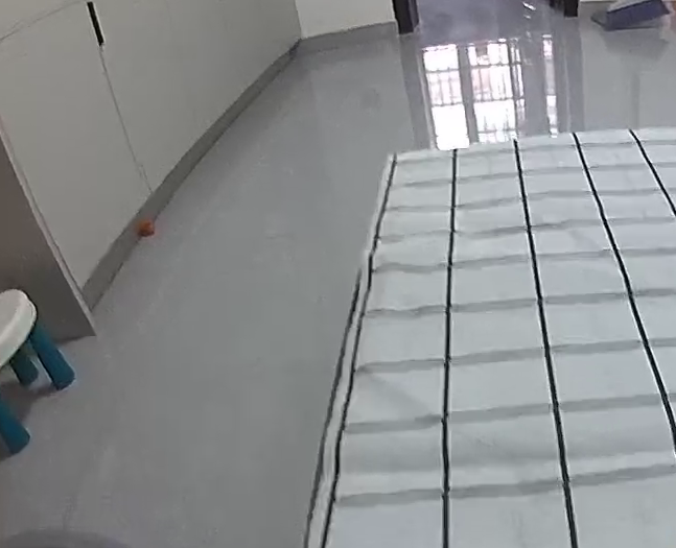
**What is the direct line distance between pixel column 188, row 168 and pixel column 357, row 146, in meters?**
0.52 meters

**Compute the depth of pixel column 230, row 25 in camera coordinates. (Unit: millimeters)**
2212 millimeters

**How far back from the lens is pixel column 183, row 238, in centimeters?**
160 centimeters

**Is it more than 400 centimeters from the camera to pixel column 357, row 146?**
no

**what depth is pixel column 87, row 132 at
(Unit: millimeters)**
1404 millimeters

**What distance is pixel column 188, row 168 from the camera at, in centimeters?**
192 centimeters

